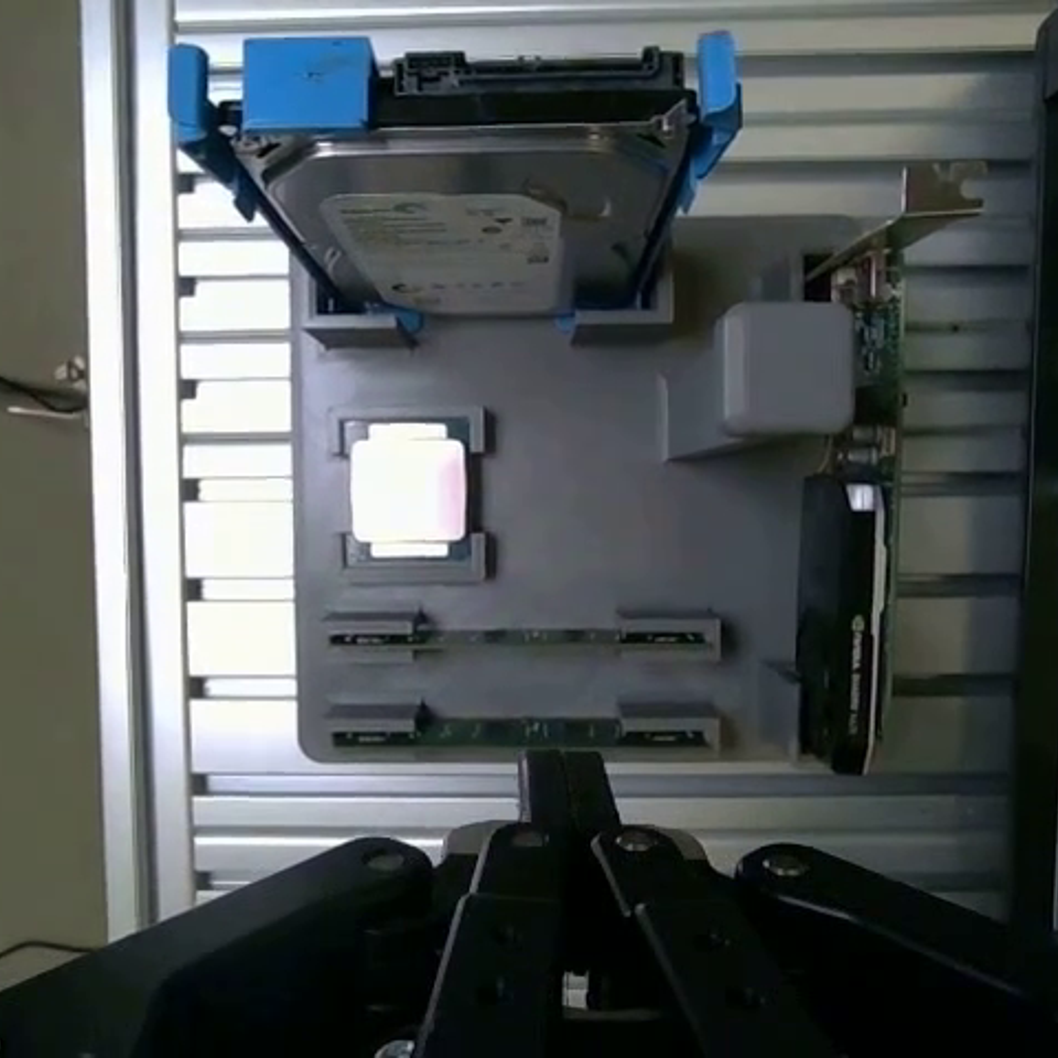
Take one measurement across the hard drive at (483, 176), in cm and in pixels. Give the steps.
Real size ≈ 11.2 cm
Endpoints: (220, 179), (704, 174)
Apparent size = √((704 - 220)² + (179 - 174)²) = 484 px
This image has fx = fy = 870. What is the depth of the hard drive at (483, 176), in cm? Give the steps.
Distance from the camera = focal length × real size / apparent size = 870 × 11.2 / 484 = 20.1 cm
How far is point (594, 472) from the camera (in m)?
0.33
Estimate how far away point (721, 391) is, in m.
0.20
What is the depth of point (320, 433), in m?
0.34
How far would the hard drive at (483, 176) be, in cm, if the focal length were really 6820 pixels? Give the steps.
Distance from the camera = focal length × real size / apparent size = 6820 × 11.2 / 484 = 157.8 cm
